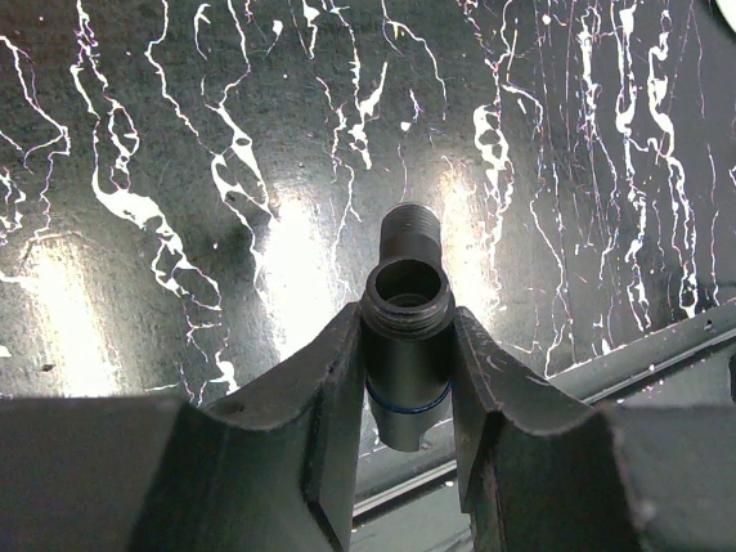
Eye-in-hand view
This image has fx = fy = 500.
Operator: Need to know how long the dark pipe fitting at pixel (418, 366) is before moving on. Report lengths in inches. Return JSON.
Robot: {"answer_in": 3.0}
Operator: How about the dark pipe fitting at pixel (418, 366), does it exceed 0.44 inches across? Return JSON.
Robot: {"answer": true}
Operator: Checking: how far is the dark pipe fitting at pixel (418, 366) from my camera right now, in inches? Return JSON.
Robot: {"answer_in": 5.0}
